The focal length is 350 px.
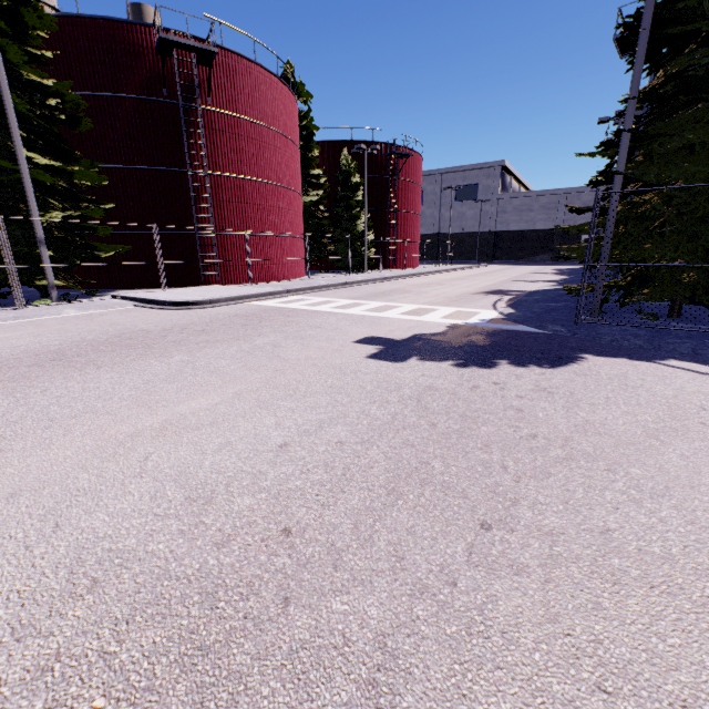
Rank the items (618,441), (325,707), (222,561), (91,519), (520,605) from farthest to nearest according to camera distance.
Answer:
(618,441), (91,519), (222,561), (520,605), (325,707)

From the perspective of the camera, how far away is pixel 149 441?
381 centimetres

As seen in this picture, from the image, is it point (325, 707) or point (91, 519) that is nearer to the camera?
point (325, 707)

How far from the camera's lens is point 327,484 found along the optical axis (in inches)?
121

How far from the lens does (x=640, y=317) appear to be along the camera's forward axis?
9.91 metres

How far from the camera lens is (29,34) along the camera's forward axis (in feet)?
44.7

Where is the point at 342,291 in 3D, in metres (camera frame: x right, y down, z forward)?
(-0.60, -3.21, 18.17)

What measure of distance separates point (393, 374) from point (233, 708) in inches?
180

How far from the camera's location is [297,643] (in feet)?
5.99

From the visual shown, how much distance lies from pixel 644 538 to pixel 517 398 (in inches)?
97.8

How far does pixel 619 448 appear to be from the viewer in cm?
360

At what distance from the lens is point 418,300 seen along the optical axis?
1461cm

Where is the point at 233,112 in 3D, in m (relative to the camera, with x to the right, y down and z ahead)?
(-6.69, -13.35, 19.55)

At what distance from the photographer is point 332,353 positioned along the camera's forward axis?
704 centimetres

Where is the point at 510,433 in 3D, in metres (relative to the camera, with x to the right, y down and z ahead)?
(1.71, 0.87, 3.90)

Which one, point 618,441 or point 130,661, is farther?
point 618,441

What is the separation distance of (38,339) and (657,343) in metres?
13.8

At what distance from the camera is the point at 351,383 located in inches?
214

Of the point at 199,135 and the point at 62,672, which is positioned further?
the point at 199,135

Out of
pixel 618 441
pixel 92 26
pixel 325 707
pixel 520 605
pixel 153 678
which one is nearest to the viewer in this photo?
pixel 325 707

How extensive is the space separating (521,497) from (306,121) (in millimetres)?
34628

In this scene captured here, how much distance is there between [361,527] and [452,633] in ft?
2.89

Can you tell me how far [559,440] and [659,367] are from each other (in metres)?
3.88
